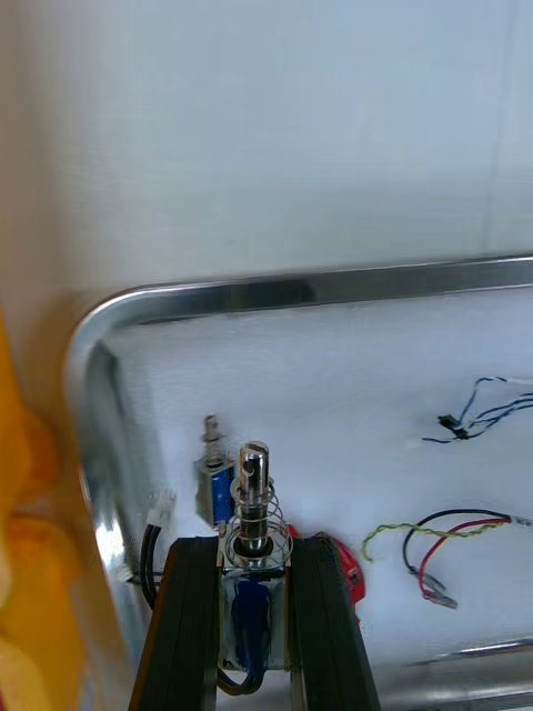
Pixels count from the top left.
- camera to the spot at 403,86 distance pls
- about 16.5 centimeters
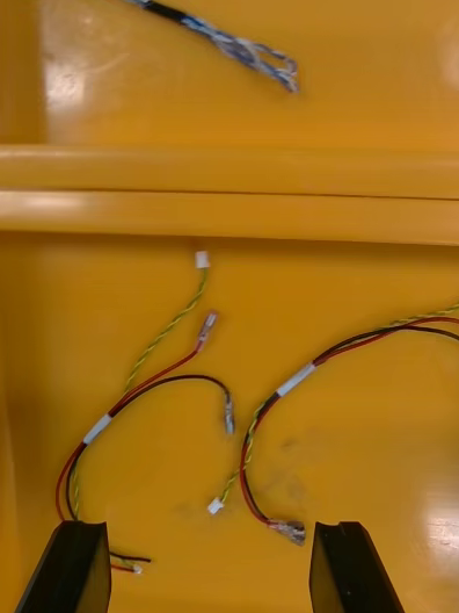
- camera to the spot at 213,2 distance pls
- about 20.2 centimeters
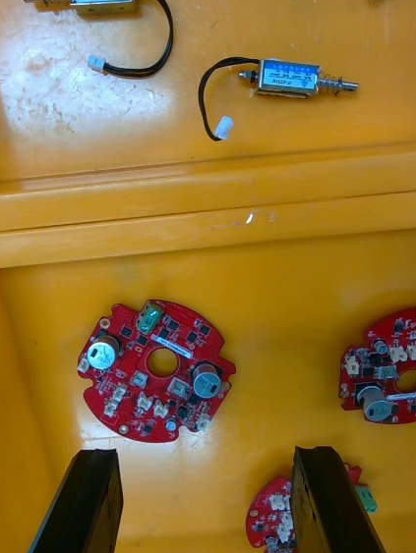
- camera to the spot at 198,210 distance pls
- about 15.8 centimeters
